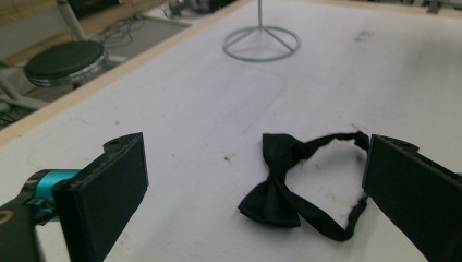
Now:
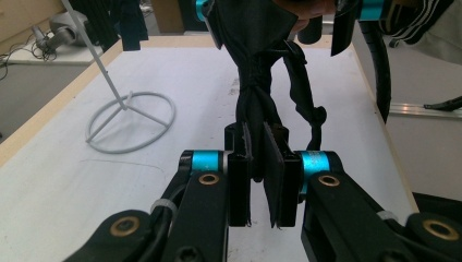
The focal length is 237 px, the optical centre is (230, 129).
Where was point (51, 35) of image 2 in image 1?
[181, 0]
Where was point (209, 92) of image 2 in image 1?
[334, 36]
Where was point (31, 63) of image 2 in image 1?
[161, 20]
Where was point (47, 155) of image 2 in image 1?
[193, 52]
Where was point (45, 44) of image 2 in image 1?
[175, 6]
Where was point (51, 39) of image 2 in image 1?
[181, 3]
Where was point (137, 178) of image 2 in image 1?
[261, 78]
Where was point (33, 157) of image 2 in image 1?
[183, 51]
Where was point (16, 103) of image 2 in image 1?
[144, 48]
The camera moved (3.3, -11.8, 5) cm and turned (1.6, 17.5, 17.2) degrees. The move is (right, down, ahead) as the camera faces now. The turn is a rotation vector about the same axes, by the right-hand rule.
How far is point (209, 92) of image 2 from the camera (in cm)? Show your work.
In image 1: (334, 36)
Lens distortion: small
Corrected for the turn = (334, 36) rotated by (-1.6, -17.5, -17.2) degrees = (228, 35)
Shift in y = 35 - 92 = -57 px
Pixels from centre = 35 - 129 = -94 px
Depth = (focal length · move down - pixels from centre · move ahead) / shift = (237 · (-11.8) - (-94) · 5) / (-57) = (-2796.6 - (-470)) / (-57) = -2326.6 / (-57) = 40.8 cm
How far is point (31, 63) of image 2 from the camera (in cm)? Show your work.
In image 1: (161, 20)
Lens distortion: small
Corrected for the turn = (161, 20) rotated by (-1.6, -17.5, -17.2) degrees = (39, 51)
Shift in y = 51 - 63 = -12 px
Pixels from centre = 51 - 129 = -78 px
Depth = (focal length · move down - pixels from centre · move ahead) / shift = (237 · (-11.8) - (-78) · 5) / (-12) = (-2796.6 - (-390)) / (-12) = -2406.6 / (-12) = 200.5 cm
